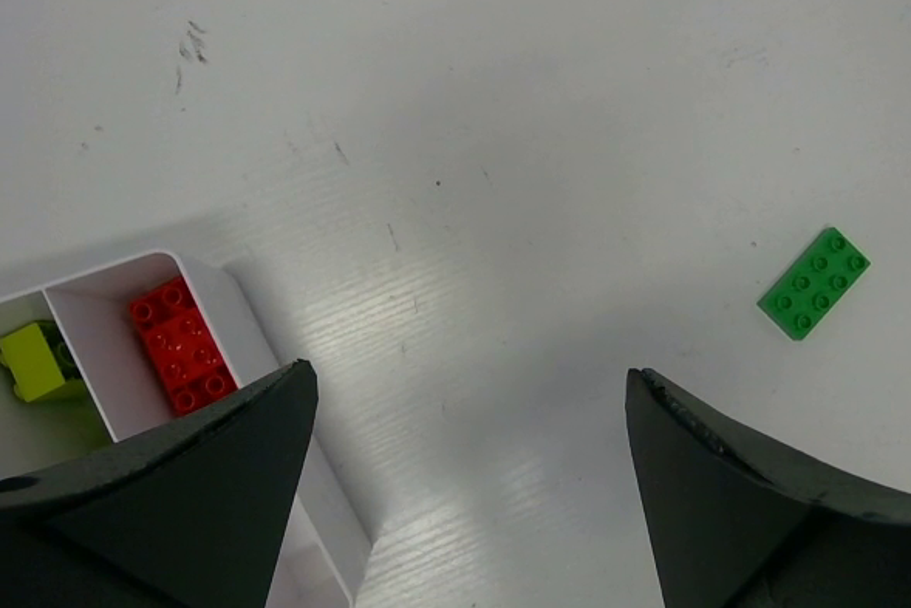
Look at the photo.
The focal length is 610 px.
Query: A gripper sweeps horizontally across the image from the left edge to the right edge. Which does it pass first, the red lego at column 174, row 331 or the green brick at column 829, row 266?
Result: the red lego
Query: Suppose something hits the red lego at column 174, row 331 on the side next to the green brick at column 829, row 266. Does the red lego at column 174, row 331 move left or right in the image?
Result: left
